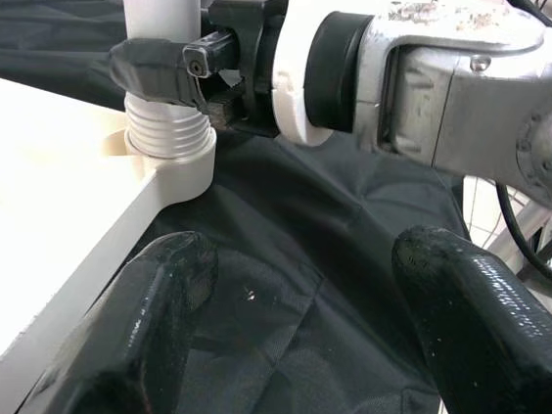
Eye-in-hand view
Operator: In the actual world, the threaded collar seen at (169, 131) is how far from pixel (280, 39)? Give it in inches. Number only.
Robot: 3.6
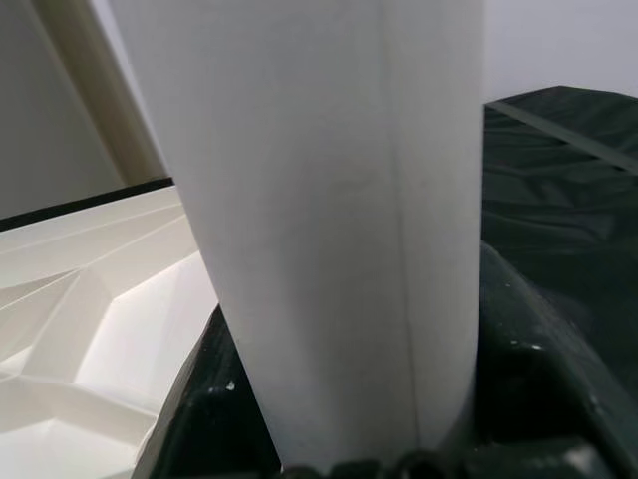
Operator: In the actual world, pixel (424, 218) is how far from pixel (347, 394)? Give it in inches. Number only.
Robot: 1.0
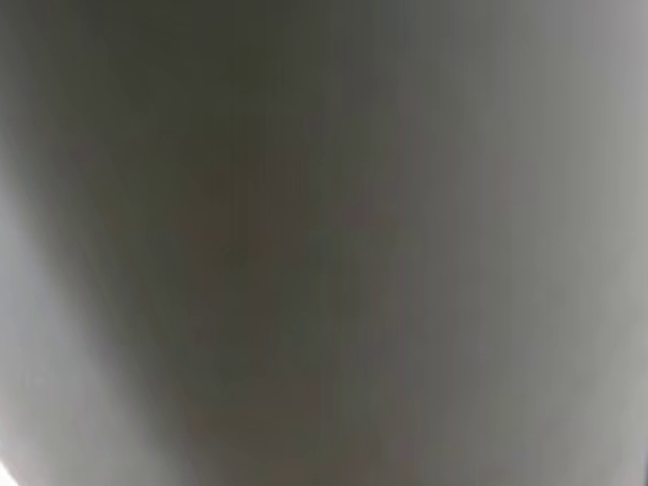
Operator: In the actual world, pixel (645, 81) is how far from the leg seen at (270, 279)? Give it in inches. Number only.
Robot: 1.4
